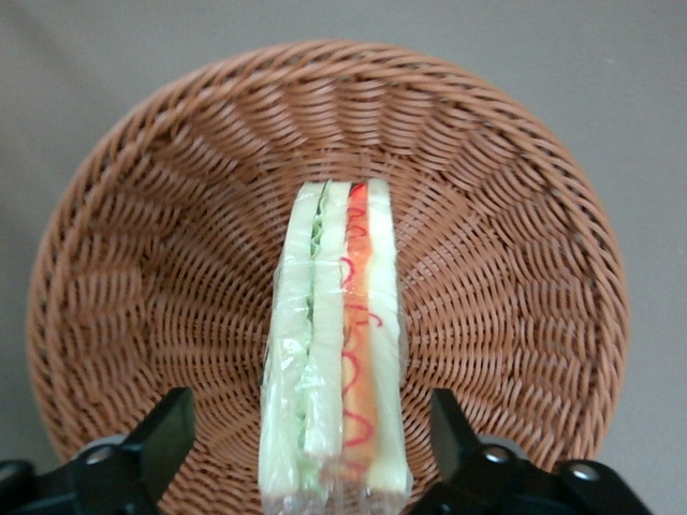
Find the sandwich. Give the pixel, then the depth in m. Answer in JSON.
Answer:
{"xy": [334, 365], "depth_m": 0.150}

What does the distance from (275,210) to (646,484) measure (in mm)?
310

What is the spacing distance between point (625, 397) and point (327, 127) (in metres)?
0.257

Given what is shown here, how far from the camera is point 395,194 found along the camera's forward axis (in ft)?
0.759

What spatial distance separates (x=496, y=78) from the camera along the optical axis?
0.765ft

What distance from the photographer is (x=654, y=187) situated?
0.247m

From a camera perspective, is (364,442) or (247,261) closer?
(364,442)

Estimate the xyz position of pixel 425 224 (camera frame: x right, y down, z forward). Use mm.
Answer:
(45, -22, 236)

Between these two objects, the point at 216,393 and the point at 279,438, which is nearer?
the point at 279,438

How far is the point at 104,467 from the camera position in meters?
0.101

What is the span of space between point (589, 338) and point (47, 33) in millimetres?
329

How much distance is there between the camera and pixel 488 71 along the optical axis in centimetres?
23.2

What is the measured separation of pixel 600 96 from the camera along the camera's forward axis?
0.777 ft

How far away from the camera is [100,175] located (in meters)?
0.183

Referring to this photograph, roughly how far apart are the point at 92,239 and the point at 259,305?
0.297ft

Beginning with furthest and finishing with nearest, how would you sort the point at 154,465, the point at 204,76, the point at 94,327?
1. the point at 94,327
2. the point at 204,76
3. the point at 154,465

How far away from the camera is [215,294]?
0.785 feet

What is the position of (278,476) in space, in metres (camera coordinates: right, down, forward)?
(-0.021, 0.067, 0.131)

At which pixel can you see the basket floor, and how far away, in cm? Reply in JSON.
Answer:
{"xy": [193, 268], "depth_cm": 23.5}
